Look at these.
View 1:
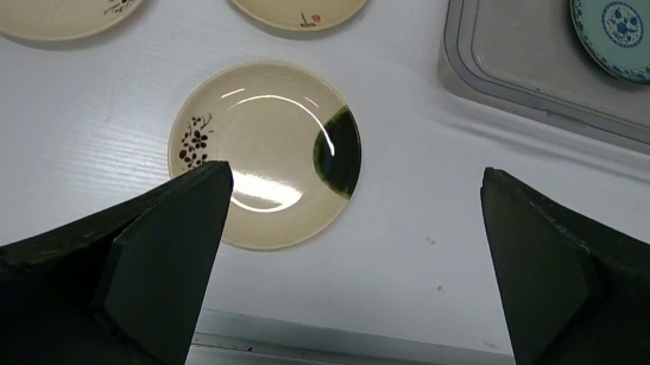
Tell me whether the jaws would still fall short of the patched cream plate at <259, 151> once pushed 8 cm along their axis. Yep
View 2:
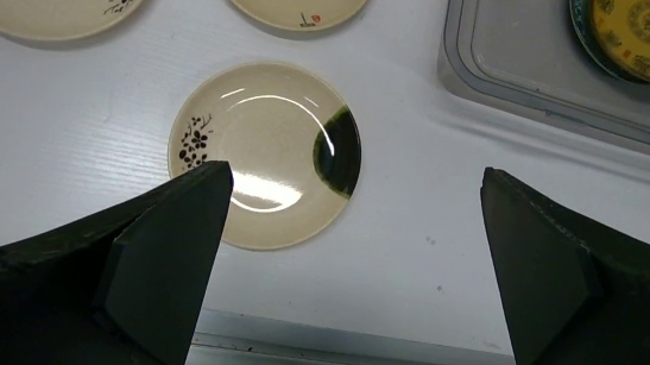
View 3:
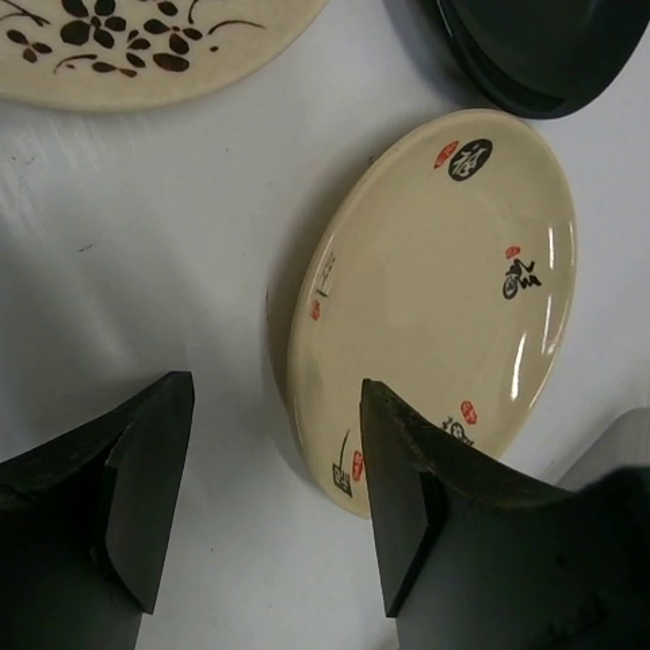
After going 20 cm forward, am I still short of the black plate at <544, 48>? Nope
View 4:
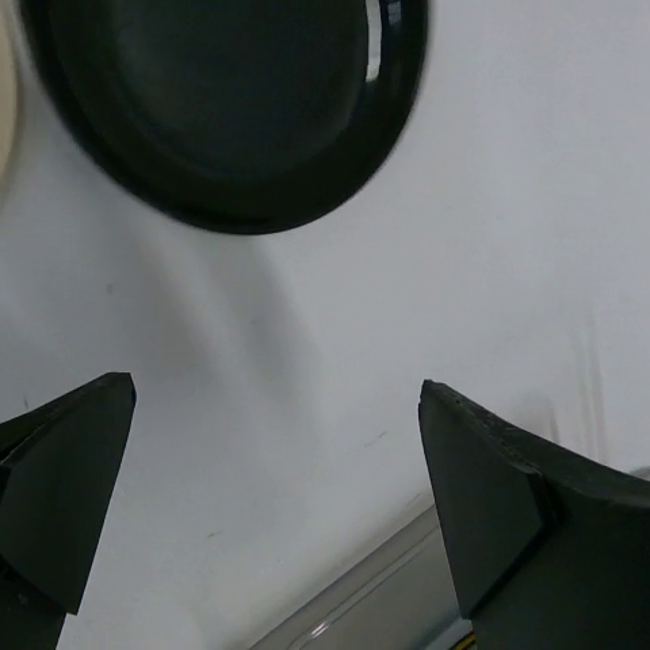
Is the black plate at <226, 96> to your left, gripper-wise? Yep
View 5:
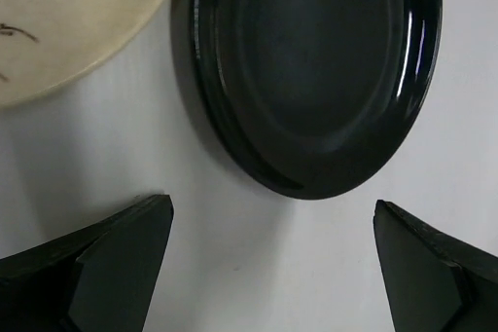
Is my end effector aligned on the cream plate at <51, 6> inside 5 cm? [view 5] Nope
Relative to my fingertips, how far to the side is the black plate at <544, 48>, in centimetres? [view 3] 9.8 right
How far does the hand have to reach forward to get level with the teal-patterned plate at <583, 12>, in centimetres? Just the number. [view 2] 31.0
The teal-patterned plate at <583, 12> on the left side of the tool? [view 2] Nope
